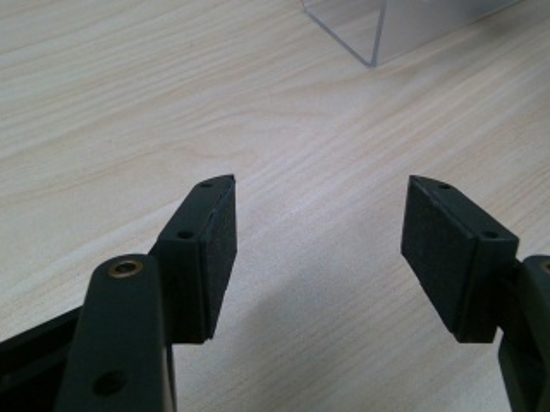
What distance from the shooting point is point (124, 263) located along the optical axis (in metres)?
0.075

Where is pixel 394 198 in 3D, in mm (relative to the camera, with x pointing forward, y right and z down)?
(144, 47, -3)

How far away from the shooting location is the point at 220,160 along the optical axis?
15.9cm

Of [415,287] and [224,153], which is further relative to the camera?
[224,153]

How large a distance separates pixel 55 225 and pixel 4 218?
2.1cm

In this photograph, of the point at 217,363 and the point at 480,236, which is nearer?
the point at 480,236

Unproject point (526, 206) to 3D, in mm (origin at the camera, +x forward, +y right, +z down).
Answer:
(139, 98, 0)

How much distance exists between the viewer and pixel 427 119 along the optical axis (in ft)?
0.542

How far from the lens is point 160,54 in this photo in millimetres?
200

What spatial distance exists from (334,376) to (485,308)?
0.178 feet

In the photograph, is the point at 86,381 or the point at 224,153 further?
the point at 224,153

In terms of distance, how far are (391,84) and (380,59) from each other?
15mm

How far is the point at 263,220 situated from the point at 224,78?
0.085m

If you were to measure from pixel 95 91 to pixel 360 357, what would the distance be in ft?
0.556

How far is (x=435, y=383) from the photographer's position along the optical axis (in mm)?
109

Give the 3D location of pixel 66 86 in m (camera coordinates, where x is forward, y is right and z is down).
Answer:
(0.189, -0.103, -0.059)

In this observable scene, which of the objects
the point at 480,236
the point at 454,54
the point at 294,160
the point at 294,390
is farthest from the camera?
the point at 454,54

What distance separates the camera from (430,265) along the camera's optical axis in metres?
0.090

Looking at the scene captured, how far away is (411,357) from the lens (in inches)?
4.45

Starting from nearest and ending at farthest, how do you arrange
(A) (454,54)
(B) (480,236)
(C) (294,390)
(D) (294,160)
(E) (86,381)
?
(E) (86,381), (B) (480,236), (C) (294,390), (D) (294,160), (A) (454,54)

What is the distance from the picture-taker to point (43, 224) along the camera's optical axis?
0.147 meters

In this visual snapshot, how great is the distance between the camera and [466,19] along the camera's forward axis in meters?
0.196

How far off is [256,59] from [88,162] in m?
0.095
